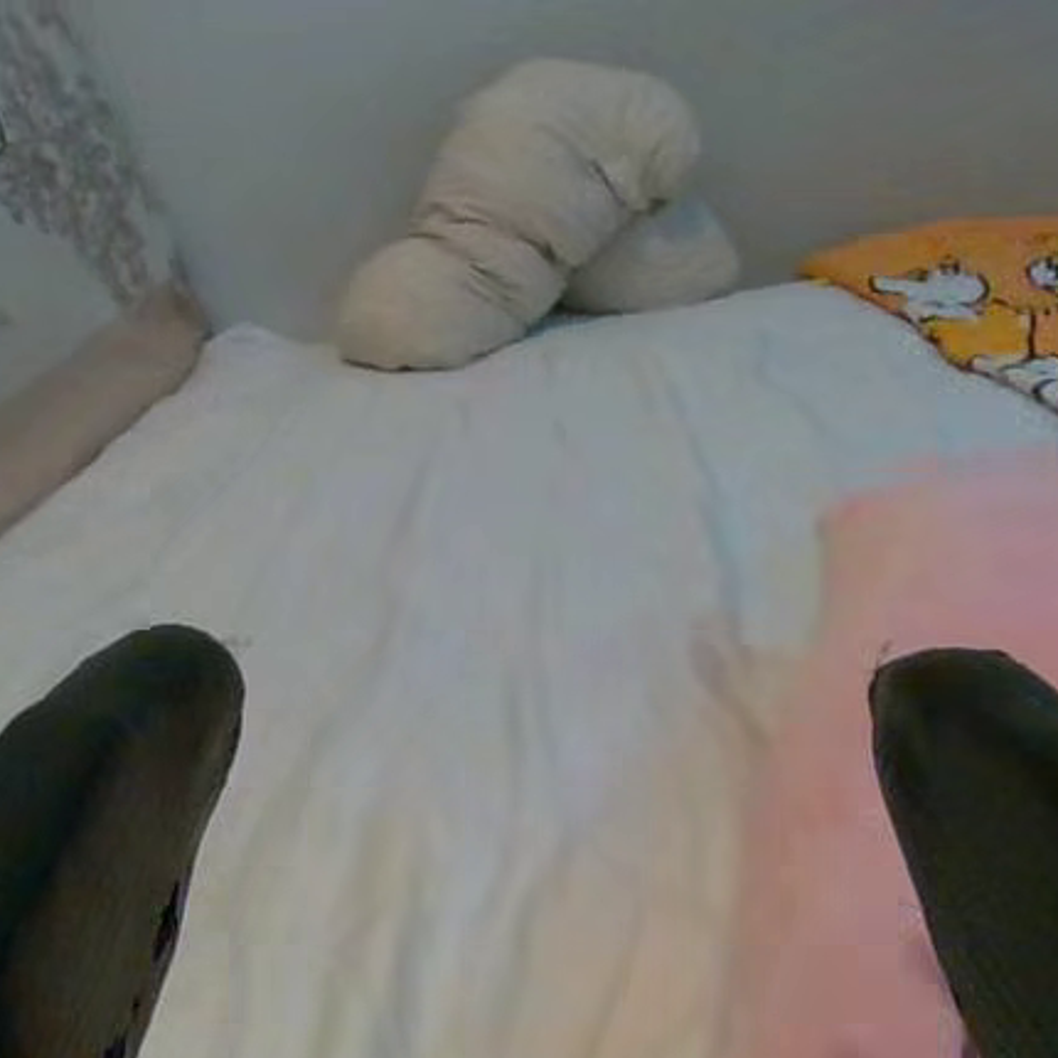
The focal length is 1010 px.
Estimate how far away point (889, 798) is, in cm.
10.1
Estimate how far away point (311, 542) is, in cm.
67.0
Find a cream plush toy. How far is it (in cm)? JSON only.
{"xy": [527, 207], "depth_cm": 99.7}
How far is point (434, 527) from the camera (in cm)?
66.4
